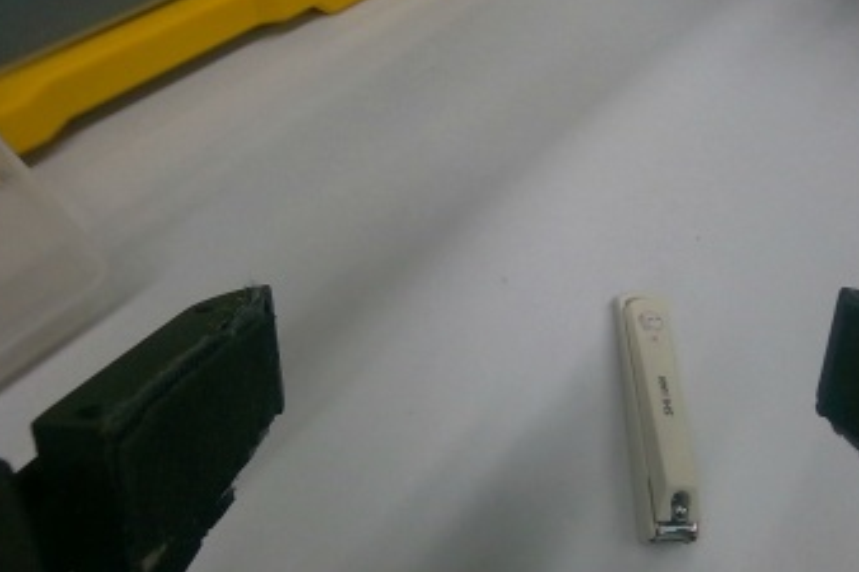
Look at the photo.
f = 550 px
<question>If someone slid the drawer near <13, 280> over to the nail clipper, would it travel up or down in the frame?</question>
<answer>Down.</answer>
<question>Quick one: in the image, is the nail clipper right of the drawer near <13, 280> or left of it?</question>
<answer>Right.</answer>
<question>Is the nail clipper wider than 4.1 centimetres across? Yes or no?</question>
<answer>No.</answer>
